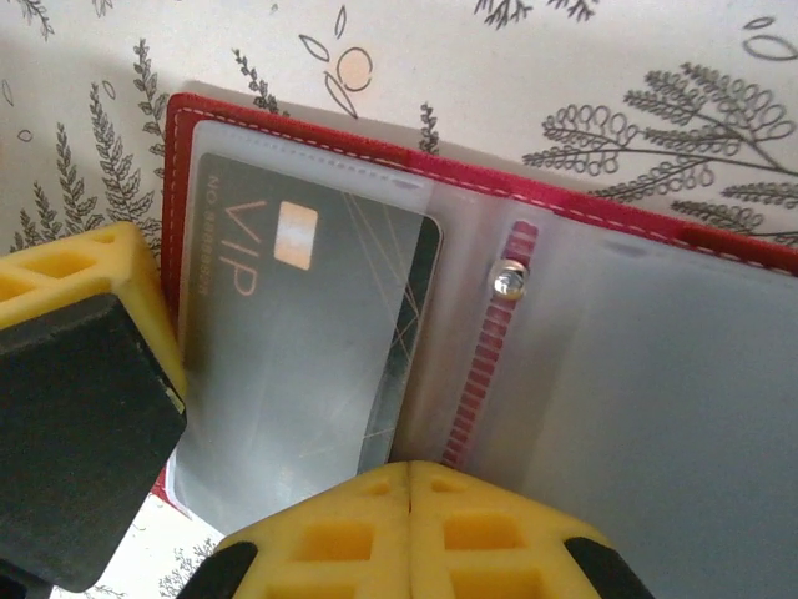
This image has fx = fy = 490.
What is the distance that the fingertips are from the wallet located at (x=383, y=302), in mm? 35 mm
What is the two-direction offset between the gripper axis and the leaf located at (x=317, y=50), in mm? left by 17 mm, up by 75 mm
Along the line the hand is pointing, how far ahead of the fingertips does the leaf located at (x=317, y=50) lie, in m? 0.031 m
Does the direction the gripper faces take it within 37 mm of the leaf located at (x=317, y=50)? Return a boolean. false
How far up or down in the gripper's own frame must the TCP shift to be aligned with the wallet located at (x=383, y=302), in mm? up by 33 mm
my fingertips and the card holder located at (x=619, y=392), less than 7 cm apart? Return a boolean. true
